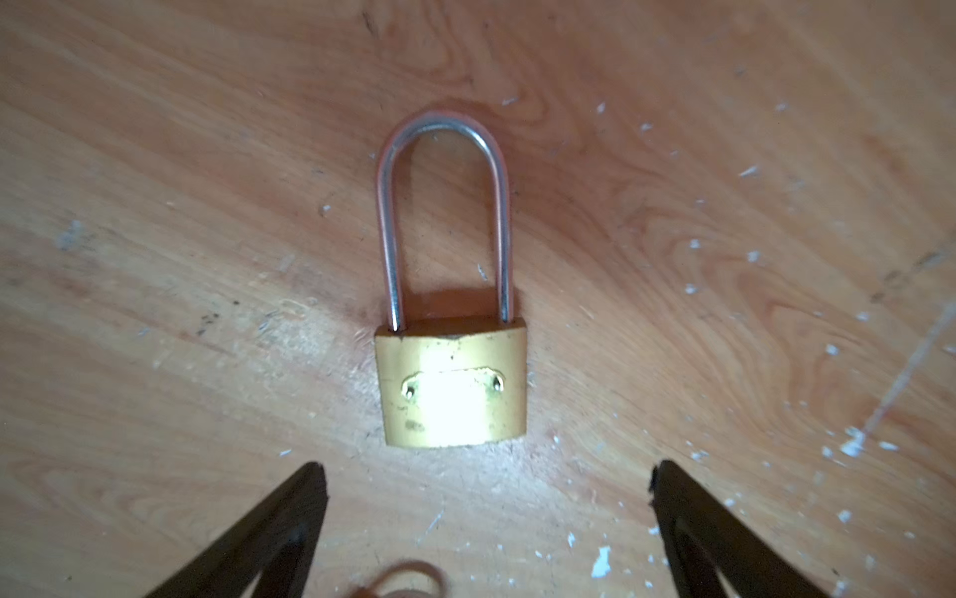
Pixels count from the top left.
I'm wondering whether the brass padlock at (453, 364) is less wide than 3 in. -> Yes.
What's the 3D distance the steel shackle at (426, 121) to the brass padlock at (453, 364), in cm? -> 8.0 cm.
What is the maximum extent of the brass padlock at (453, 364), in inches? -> 4.5 in.
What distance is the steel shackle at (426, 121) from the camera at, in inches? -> 4.4 in.
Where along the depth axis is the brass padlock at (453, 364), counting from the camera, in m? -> 0.125 m.
